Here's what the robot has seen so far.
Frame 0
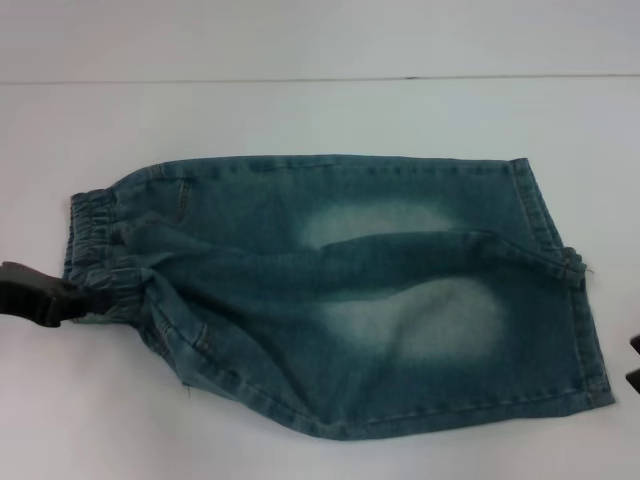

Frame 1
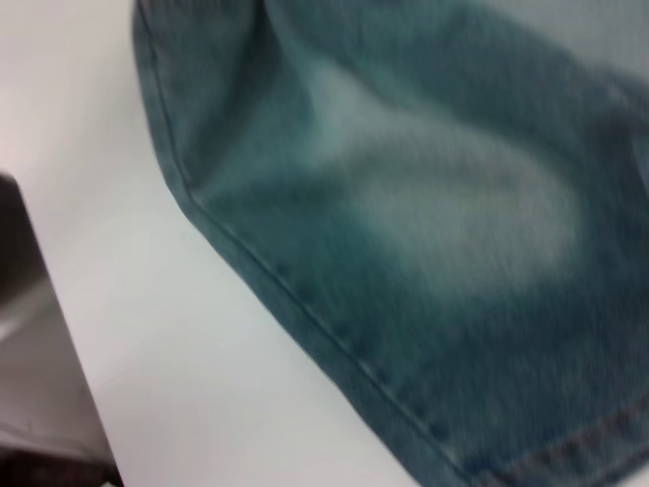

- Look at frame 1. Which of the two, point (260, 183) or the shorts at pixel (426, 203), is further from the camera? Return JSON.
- {"answer": "point (260, 183)"}
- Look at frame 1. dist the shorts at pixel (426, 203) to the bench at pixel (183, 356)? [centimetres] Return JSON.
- {"answer_cm": 16.1}
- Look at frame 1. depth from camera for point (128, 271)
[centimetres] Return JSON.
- {"answer_cm": 39.8}
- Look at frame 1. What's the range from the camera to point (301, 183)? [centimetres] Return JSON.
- {"answer_cm": 36.5}
